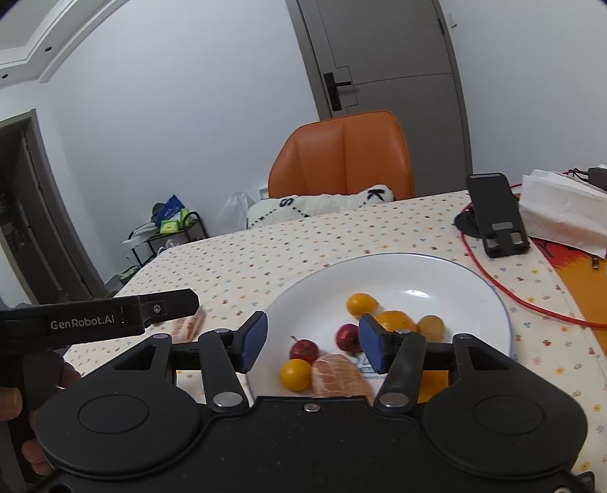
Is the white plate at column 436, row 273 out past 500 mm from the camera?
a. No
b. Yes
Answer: a
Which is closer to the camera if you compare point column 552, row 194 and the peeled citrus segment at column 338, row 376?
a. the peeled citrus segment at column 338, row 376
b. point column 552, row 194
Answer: a
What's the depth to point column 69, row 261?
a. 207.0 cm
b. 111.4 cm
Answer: a
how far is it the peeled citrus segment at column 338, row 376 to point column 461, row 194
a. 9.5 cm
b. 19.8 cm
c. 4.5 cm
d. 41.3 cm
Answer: d
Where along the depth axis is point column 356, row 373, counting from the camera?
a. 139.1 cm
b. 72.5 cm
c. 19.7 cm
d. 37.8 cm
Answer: c
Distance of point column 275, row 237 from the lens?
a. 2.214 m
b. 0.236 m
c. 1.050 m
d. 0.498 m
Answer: d
